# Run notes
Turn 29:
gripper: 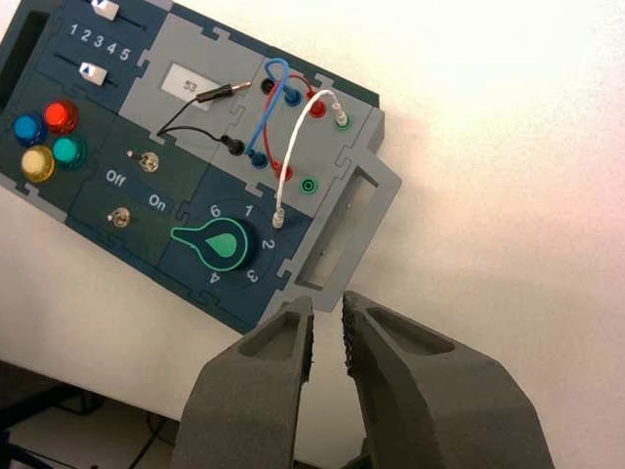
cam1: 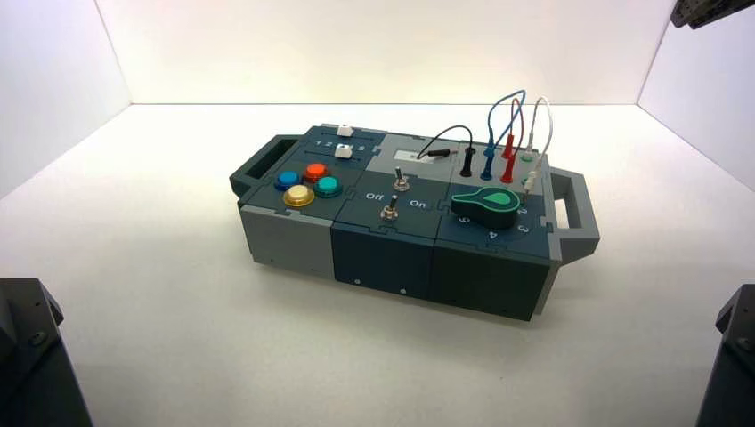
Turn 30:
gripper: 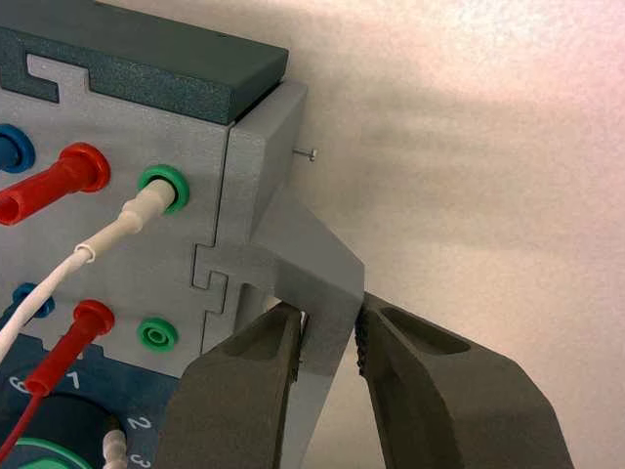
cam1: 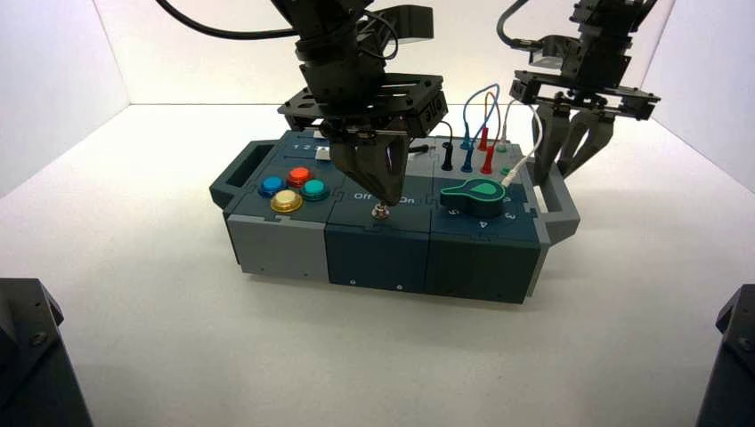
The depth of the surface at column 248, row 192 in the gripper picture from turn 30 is 11.9 centimeters.
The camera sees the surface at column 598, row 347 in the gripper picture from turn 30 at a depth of 22.6 centimeters.
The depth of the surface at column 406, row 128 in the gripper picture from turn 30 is 18.4 centimeters.
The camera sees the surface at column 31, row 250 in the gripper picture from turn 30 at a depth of 14.1 centimeters.
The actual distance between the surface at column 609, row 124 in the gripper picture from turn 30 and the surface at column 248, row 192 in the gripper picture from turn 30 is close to 15.3 centimeters.
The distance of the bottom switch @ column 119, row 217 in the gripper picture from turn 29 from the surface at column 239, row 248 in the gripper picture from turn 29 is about 12.0 centimeters.
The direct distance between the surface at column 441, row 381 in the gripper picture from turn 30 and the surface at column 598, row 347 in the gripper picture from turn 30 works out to 20.0 centimeters.
